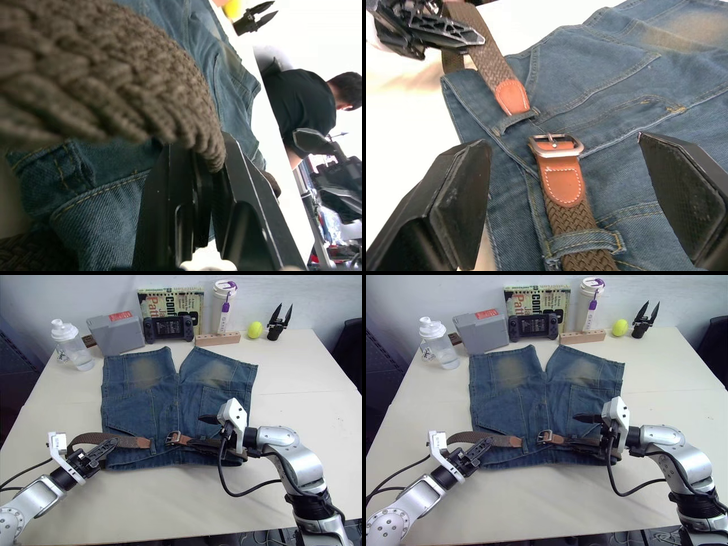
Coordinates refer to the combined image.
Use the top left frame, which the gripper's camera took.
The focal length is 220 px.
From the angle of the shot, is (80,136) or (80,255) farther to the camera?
(80,255)

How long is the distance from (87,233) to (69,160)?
0.04m

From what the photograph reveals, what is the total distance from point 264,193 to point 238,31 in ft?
2.15

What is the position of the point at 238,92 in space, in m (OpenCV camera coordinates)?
(0.104, -0.074, 0.390)

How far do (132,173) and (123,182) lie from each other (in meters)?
0.01

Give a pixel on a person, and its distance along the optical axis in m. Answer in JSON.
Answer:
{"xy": [306, 101], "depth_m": 0.922}

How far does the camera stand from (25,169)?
96 millimetres

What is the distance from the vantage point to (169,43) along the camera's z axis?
0.06 meters

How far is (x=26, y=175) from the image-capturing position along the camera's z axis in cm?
9.6

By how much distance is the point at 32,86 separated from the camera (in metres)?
0.04

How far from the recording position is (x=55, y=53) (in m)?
0.04

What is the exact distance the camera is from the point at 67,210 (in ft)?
0.32

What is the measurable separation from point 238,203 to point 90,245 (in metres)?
0.07

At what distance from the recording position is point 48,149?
0.10m

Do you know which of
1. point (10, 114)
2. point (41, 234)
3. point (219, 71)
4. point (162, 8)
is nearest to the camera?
point (10, 114)

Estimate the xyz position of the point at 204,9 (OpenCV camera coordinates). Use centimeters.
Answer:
(4.2, -21.6, 38.0)

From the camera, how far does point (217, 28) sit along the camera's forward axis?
15.96 inches

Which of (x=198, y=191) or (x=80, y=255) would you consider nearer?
(x=198, y=191)
